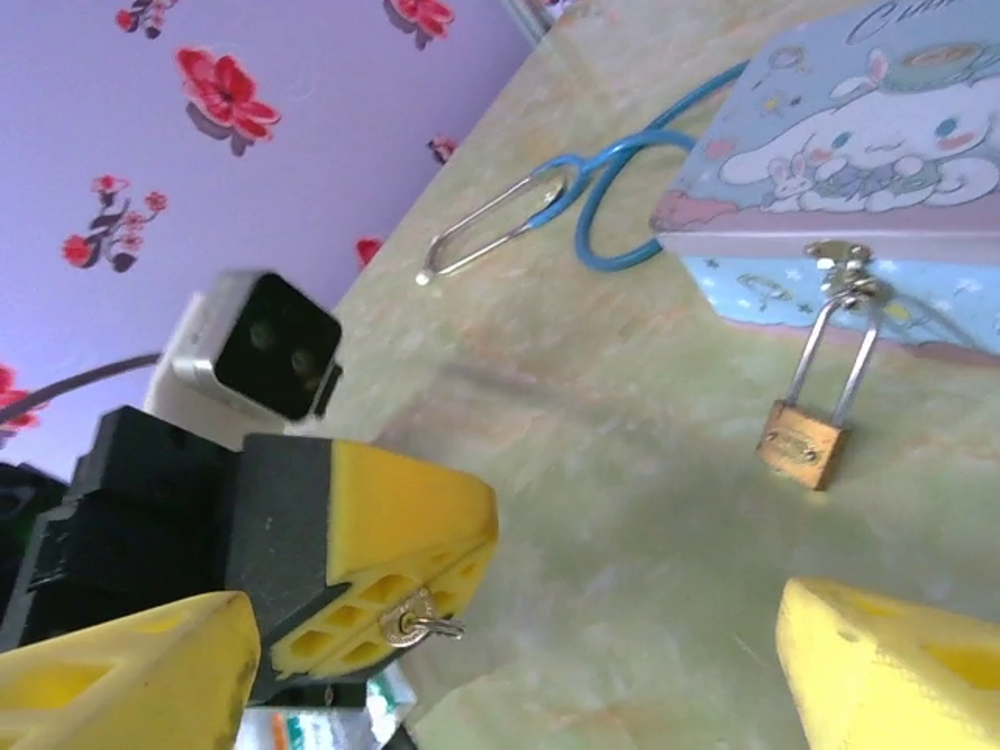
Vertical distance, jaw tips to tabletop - 16 cm
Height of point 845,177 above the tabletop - 7 cm
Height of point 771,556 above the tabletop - 0 cm
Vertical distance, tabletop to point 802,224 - 7 cm
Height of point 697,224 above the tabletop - 7 cm
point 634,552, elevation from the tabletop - 0 cm
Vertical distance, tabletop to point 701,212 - 7 cm
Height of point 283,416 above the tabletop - 16 cm
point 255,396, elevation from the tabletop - 17 cm
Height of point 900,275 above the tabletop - 5 cm
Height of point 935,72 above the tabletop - 8 cm
